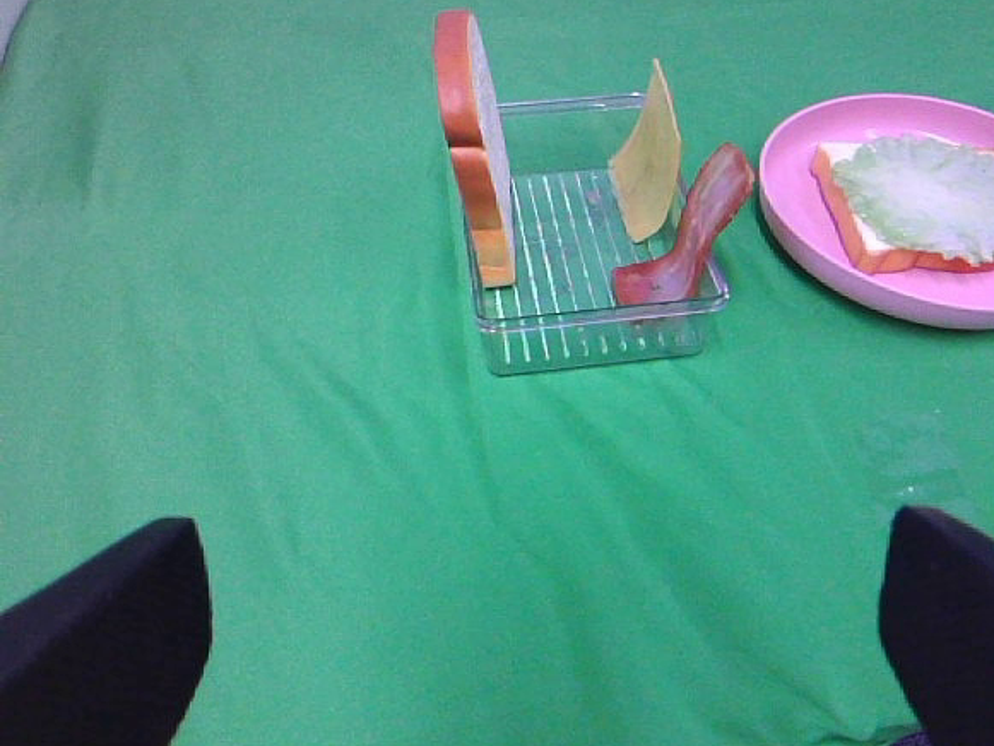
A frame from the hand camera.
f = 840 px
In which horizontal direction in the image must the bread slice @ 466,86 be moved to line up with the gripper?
right
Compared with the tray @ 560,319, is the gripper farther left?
yes
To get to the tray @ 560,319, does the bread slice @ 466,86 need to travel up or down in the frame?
down
